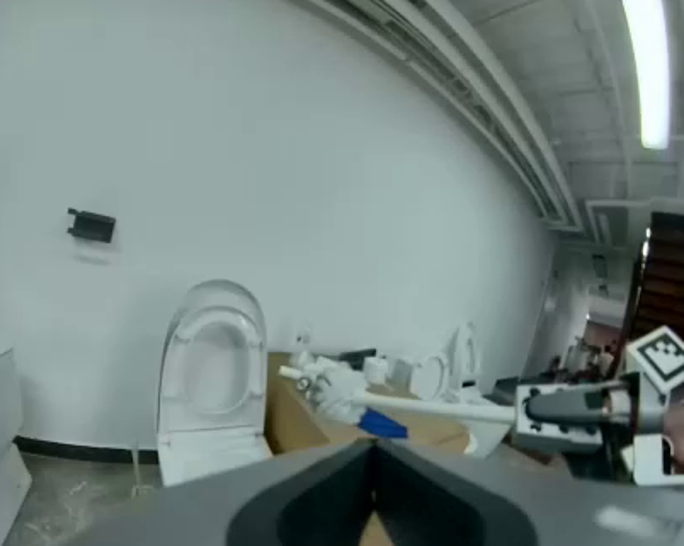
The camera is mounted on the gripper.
Can you tell how far the spot at <346, 114> is from the camera? Roughly is fine. 1.4 meters from the camera.
Which object has the greater depth, the spot at <450, 142> or the spot at <511, 485>? The spot at <450, 142> is more distant.
What is the depth separation between the spot at <286, 206> and the spot at <461, 218>, the farther of the two? Roughly is fine. 0.7 meters.
